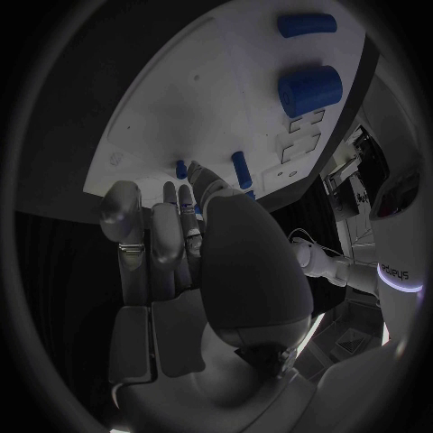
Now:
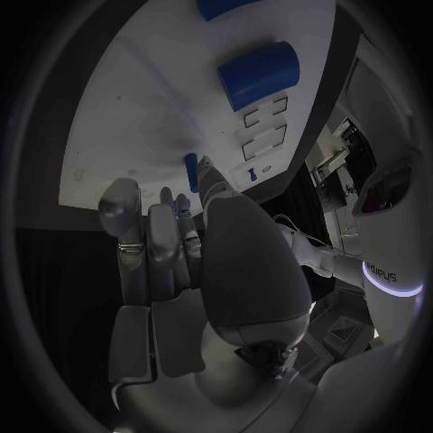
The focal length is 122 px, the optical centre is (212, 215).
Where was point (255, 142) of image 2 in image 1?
[293, 147]
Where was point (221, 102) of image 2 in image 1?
[274, 107]
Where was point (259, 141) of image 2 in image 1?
[296, 146]
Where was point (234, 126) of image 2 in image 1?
[277, 130]
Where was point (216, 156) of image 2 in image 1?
[255, 157]
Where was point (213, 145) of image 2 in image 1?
[257, 146]
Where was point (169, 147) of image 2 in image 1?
[220, 142]
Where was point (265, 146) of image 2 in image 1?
[299, 152]
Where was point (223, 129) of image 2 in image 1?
[269, 132]
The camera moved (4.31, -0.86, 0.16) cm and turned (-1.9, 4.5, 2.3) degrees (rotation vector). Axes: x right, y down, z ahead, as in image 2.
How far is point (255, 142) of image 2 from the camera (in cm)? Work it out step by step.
In image 1: (293, 147)
Lens distortion: too large to triangulate
Depth ≈ 14.6 cm
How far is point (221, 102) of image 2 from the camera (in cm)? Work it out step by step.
In image 1: (274, 107)
Lens distortion: too large to triangulate
Depth ≈ 9.5 cm
